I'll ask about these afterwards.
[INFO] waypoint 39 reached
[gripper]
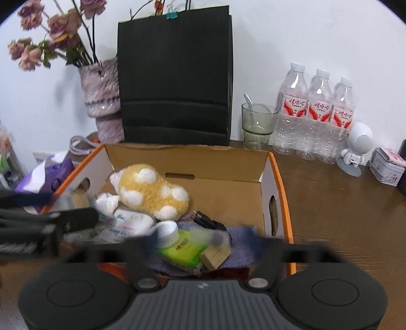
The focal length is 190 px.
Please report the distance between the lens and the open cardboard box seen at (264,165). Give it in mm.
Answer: Approx. 324mm.
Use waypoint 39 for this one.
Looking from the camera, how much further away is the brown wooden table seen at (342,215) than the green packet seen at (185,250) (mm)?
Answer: Approx. 79mm.
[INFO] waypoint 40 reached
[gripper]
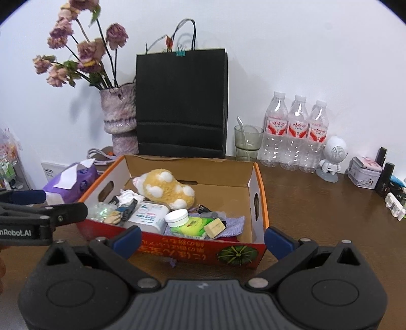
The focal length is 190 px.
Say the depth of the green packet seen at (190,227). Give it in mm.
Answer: Approx. 298mm.
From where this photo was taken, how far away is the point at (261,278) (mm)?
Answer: Approx. 59mm.
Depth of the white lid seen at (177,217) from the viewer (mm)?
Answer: Approx. 308mm.
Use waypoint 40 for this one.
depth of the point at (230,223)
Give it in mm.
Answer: Approx. 331mm.
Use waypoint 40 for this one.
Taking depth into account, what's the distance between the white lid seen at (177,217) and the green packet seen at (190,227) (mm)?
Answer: Approx. 28mm.
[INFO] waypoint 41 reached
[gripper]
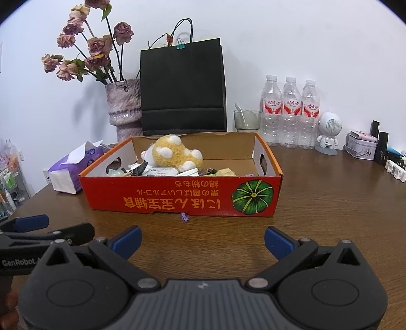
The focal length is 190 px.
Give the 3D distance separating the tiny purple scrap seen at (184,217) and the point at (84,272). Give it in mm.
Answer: Approx. 229mm.
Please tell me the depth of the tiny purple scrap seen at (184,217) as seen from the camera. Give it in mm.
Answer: Approx. 281mm.
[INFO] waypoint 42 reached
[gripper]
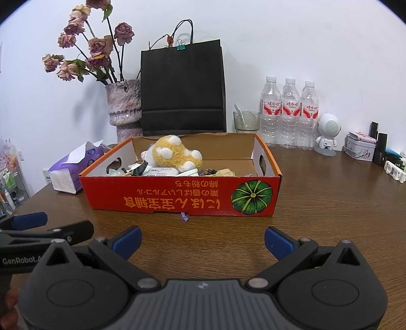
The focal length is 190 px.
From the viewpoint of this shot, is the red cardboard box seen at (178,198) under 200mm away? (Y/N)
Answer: N.
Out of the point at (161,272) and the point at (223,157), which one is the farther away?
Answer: The point at (223,157).
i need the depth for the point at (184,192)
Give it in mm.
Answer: Approx. 268mm.
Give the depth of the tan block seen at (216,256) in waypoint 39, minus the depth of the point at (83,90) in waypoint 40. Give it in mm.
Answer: -429mm.
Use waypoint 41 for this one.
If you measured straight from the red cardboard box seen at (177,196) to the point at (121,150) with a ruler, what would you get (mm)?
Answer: Approx. 239mm.
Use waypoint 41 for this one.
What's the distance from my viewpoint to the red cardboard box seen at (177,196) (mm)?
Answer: Approx. 270mm.
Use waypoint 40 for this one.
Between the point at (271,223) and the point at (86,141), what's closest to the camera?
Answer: The point at (271,223).
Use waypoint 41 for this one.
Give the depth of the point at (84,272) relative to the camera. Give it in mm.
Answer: Approx. 53mm.
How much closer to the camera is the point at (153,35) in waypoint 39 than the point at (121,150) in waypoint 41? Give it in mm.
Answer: 133mm.
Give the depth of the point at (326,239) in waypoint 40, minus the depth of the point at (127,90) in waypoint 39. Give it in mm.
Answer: -54mm.
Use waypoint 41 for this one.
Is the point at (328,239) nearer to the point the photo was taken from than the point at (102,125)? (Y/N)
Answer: Y.
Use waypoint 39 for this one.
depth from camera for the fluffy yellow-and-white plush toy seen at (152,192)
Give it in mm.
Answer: Approx. 232mm.
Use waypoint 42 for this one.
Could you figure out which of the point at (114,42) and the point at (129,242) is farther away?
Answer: The point at (114,42).
